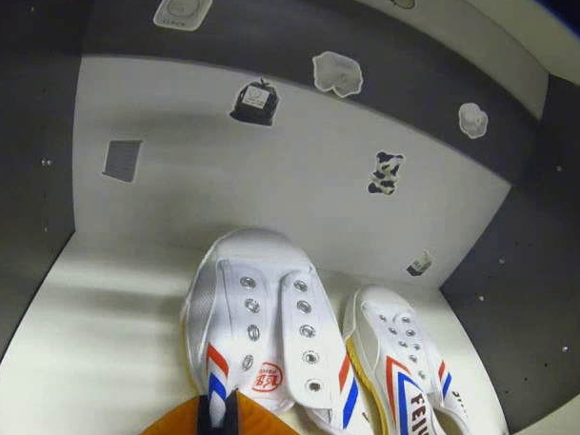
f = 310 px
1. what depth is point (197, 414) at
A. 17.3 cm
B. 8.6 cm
B
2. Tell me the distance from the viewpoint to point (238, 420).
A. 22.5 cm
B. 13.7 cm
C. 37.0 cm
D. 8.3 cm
D
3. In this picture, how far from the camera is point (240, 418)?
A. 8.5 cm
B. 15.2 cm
A
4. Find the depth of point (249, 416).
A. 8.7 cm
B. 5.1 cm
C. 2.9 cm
A
